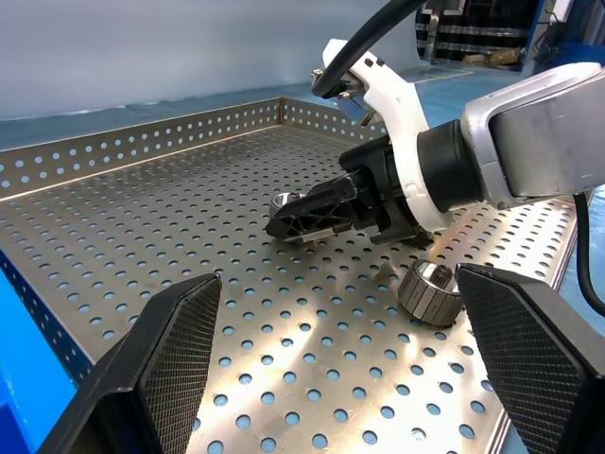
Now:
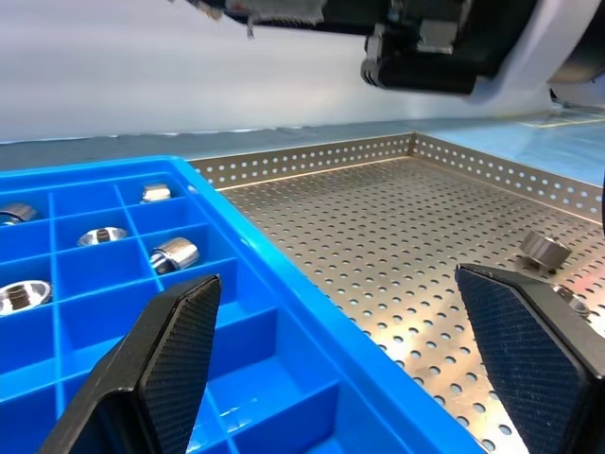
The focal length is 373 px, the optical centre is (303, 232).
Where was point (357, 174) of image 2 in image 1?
[217, 152]
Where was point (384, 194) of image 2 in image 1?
[246, 172]
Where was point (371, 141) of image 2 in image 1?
[231, 111]
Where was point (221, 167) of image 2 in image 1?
[21, 163]
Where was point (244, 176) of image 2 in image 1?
[61, 171]
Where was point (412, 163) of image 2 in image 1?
[283, 131]
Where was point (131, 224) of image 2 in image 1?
out of view
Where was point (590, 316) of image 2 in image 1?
hidden
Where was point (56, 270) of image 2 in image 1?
out of view
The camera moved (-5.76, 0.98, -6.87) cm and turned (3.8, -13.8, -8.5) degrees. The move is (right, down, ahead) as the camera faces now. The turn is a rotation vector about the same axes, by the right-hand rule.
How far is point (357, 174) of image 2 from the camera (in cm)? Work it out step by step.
Same point in image 1: (217, 152)
Lens distortion: small
Corrected for the turn = (217, 152) rotated by (-3.8, 13.8, 8.5) degrees = (319, 174)
Shift in x = 319 − 357 = -38 px
Pixels from centre = 319 − 303 = 16 px
Depth = (focal length × move right − pixels from centre × move ahead) ÷ shift = (373 × (-5.76) − 16 × (-6.87)) ÷ (-38) = (-2148.48 − (-109.92)) ÷ (-38) = -2038.56 ÷ (-38) = 53.6 cm
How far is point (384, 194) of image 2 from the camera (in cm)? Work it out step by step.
Same point in image 1: (246, 172)
Lens distortion: small
Corrected for the turn = (246, 172) rotated by (-3.8, 13.8, 8.5) degrees = (344, 196)
Shift in x = 344 − 384 = -40 px
Pixels from centre = 344 − 303 = 41 px
Depth = (focal length × move right − pixels from centre × move ahead) ÷ shift = (373 × (-5.76) − 41 × (-6.87)) ÷ (-40) = (-2148.48 − (-281.67)) ÷ (-40) = -1866.81 ÷ (-40) = 46.7 cm
